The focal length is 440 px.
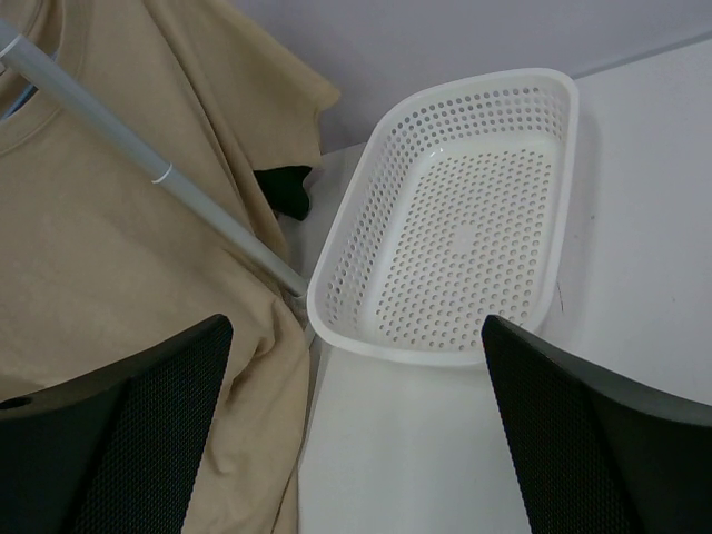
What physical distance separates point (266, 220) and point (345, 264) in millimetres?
104

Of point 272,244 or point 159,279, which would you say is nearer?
point 159,279

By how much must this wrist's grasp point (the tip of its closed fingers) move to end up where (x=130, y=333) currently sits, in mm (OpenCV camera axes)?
(-193, 36, 214)

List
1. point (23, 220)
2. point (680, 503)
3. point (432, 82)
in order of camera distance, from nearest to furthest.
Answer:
1. point (680, 503)
2. point (23, 220)
3. point (432, 82)

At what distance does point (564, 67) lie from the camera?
572mm

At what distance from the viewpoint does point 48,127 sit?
1.088ft

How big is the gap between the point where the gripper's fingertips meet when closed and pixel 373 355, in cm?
23.0

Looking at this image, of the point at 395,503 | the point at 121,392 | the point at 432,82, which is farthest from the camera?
the point at 432,82

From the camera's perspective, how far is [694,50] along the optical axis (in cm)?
48.9

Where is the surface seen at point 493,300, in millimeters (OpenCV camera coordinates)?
(131, 31, 431)

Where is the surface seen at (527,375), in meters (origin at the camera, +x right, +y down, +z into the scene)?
(0.043, 0.027, 0.112)

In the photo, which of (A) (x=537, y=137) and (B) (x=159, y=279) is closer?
(B) (x=159, y=279)

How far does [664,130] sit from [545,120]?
0.119 meters

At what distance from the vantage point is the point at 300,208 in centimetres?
64.5

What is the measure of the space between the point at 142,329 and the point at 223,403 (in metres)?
0.141

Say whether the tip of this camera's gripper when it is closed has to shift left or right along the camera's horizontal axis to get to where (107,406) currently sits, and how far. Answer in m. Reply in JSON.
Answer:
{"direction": "left", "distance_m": 0.046}

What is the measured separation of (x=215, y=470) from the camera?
456 millimetres

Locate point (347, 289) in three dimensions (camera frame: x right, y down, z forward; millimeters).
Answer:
(-15, 22, 488)

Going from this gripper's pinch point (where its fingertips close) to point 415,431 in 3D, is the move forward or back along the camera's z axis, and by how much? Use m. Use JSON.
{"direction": "forward", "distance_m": 0.255}

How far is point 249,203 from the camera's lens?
486 millimetres

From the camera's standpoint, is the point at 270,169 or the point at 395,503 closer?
the point at 395,503

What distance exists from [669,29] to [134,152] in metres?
0.613

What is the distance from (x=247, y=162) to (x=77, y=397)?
1.436ft

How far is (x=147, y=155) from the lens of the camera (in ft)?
1.152

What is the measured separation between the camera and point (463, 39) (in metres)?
0.561

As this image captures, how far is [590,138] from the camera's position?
19.23 inches

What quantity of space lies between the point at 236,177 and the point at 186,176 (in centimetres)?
9.5
